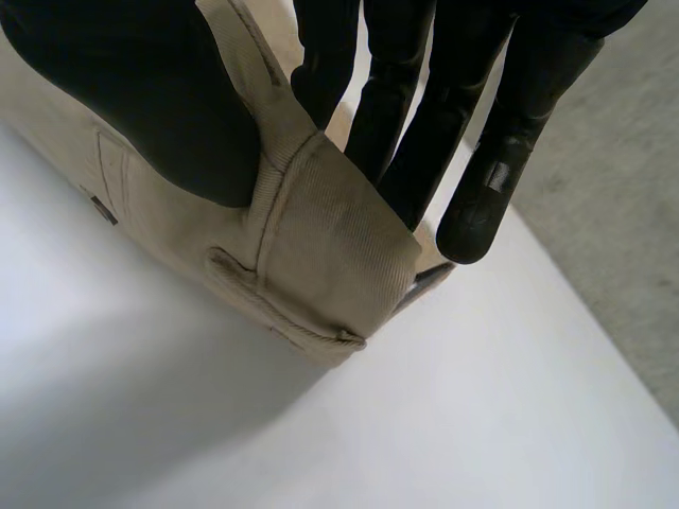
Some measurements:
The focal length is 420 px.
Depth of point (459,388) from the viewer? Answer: roughly 0.352m
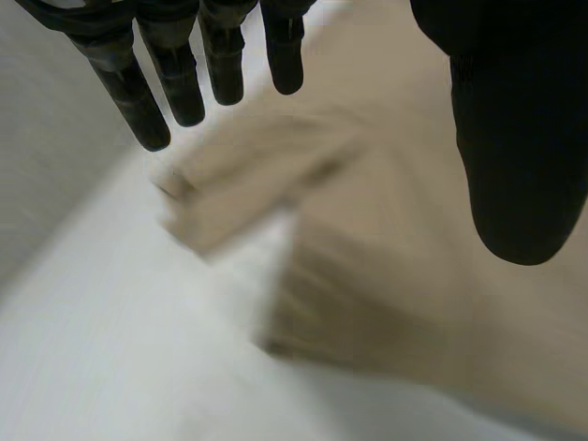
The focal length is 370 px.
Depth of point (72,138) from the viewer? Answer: roughly 0.666m
